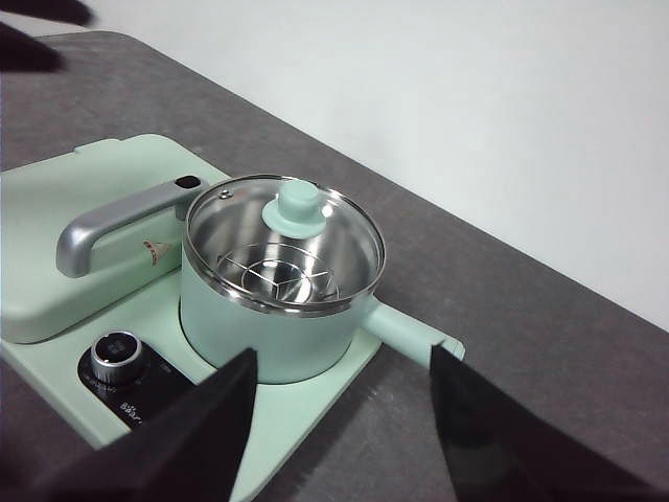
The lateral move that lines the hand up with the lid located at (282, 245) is 2.2 in left.
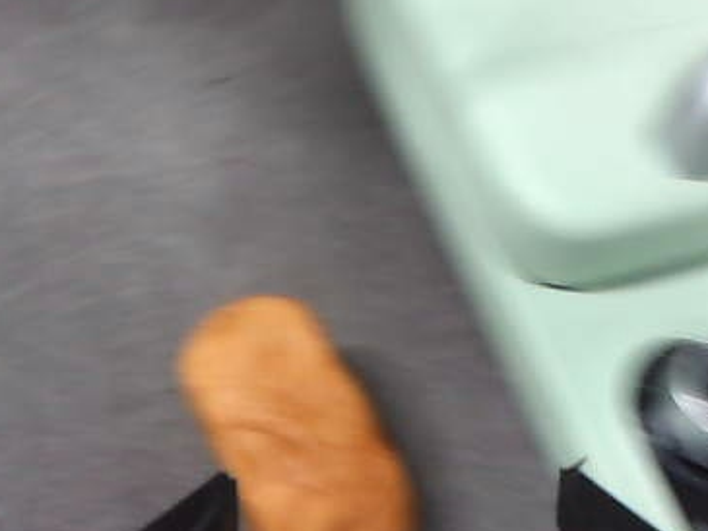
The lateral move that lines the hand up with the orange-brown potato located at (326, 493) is 0.8 in left.
